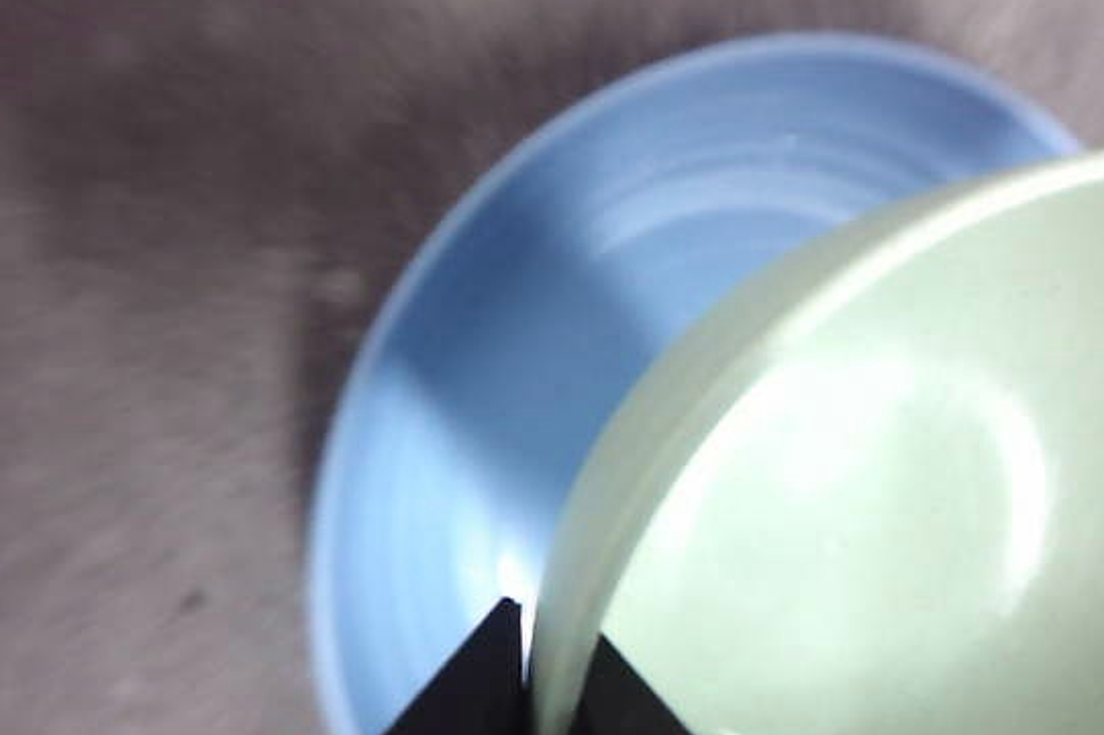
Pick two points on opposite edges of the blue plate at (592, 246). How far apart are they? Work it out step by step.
Physical size ≈ 15.1 cm
Edges: (311, 556), (915, 47)
Apparent size = √((915 − 311)² + (556 − 47)²) = 790 px
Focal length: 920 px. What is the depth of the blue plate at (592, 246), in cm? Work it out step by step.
Depth = focal length × physical size ÷ apparent size = 920 × 15.1 ÷ 790 = 17.6 cm
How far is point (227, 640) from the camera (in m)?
0.191
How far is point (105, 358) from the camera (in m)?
0.177
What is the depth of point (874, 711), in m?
0.166
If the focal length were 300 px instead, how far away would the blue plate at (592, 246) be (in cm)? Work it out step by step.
Depth = focal length × physical size ÷ apparent size = 300 × 15.1 ÷ 790 = 5.7 cm
